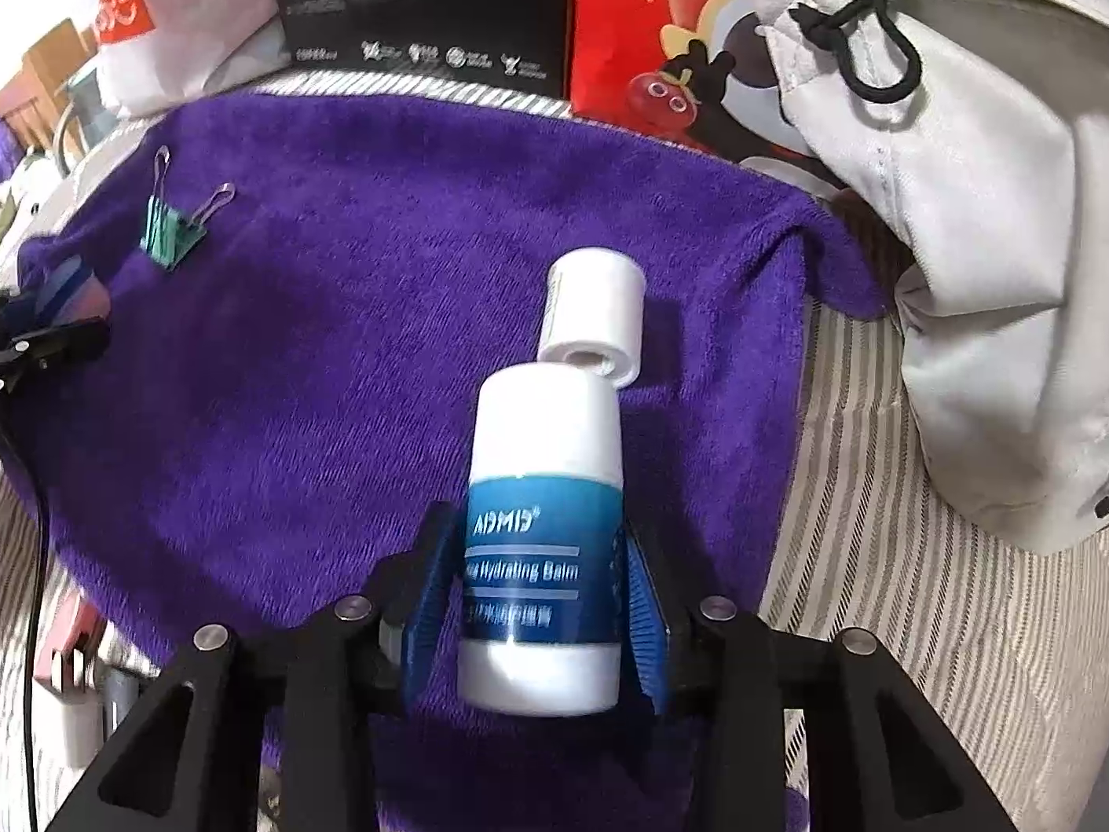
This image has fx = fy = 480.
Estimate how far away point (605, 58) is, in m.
0.181
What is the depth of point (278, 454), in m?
0.134
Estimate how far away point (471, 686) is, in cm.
8.3
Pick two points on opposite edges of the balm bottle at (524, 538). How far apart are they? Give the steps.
True span ≈ 3.2 cm
Edge pixels: (466, 537), (619, 542)
Span in the image = sqrt((619 - 466)^2 + (542 - 537)^2) = 153 px
